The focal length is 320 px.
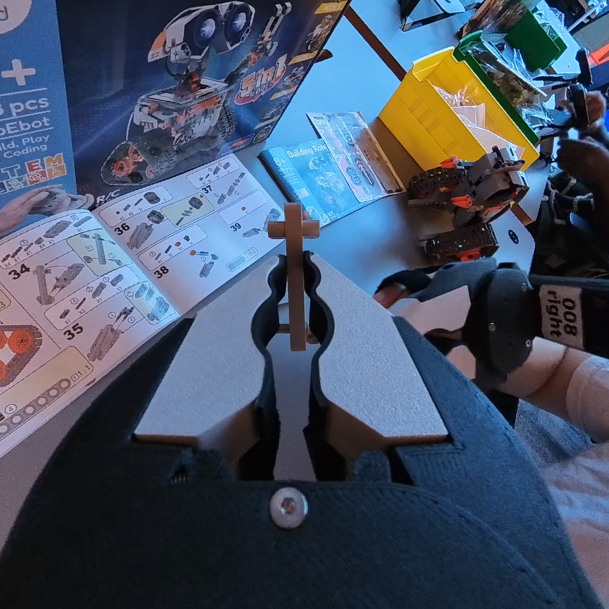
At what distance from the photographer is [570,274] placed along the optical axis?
103.5cm

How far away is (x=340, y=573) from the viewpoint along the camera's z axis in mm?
46

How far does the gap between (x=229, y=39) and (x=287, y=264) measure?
18.5cm

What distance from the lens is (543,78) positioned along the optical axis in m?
1.237

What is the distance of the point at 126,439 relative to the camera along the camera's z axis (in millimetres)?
65

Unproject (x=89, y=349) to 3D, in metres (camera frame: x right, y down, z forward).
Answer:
(-0.162, 0.033, 0.239)

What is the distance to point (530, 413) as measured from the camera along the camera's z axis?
60.07 inches

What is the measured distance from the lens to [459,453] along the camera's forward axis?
6.4cm

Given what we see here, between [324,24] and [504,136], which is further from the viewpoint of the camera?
[504,136]

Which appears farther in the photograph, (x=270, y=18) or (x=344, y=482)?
(x=270, y=18)

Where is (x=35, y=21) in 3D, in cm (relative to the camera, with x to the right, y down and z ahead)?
(-11.5, -12.2, 12.7)

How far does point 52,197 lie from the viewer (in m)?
0.229

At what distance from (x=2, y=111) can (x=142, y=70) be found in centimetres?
7.8

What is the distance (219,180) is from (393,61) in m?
0.634

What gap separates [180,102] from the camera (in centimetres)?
23.2

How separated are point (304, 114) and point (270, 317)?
47.8cm

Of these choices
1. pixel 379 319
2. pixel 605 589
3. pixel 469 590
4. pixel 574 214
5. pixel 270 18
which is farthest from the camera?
pixel 574 214

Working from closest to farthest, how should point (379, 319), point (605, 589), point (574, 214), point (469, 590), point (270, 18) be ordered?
point (469, 590) → point (379, 319) → point (270, 18) → point (605, 589) → point (574, 214)

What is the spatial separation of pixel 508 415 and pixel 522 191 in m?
0.300

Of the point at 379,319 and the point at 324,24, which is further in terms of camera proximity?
the point at 324,24

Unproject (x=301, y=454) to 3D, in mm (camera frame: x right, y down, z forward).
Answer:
(-3, 140, 310)

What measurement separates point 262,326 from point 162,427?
40mm

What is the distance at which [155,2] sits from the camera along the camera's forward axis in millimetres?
154
